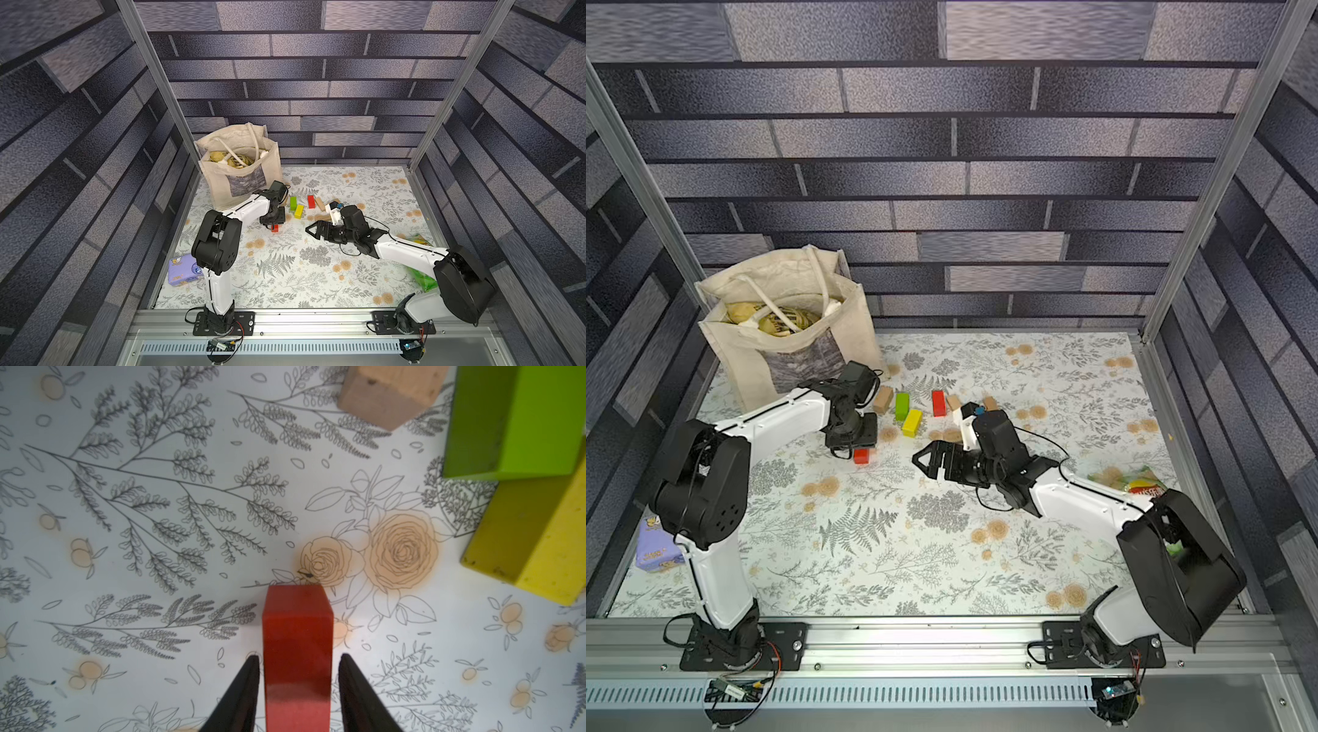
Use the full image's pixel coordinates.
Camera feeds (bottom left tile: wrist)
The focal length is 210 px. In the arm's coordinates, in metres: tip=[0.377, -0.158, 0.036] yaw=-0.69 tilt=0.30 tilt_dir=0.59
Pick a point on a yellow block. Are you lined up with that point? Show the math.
Yellow block: pixel (539, 543)
Spot straight below the gripper: (296, 664)
Error right in the picture ~ 0.097 m
Error up in the picture ~ 0.053 m
Picture right, in the arm's axes = (cos(yaw), sin(yaw)) = (cos(-0.69), sin(-0.69)) = (0.771, -0.637)
Picture up, in the arm's axes = (-sin(yaw), cos(yaw)) = (0.637, 0.771)
Move = error right * picture right + error up * picture up = 0.097 * (0.771, -0.637) + 0.053 * (0.637, 0.771) = (0.109, -0.021) m
New position = tip + move = (0.377, -0.158) + (0.109, -0.021) = (0.486, -0.179) m
Distance to move = sqrt(0.109**2 + (-0.021)**2) = 0.111 m
Lined up (within 0.02 m)? 0.111 >= 0.02, so no
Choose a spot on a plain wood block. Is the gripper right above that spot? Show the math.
Plain wood block: pixel (386, 391)
Spot straight below the gripper: (296, 664)
Error right in the picture ~ 0.031 m
Error up in the picture ~ 0.104 m
Picture right, in the arm's axes = (cos(yaw), sin(yaw)) = (cos(-0.69), sin(-0.69)) = (0.771, -0.637)
Picture up, in the arm's axes = (-sin(yaw), cos(yaw)) = (0.637, 0.771)
Move = error right * picture right + error up * picture up = 0.031 * (0.771, -0.637) + 0.104 * (0.637, 0.771) = (0.090, 0.060) m
New position = tip + move = (0.377, -0.158) + (0.090, 0.060) = (0.467, -0.098) m
Distance to move = sqrt(0.090**2 + 0.060**2) = 0.108 m
Lined up (within 0.02 m)? 0.108 >= 0.02, so no
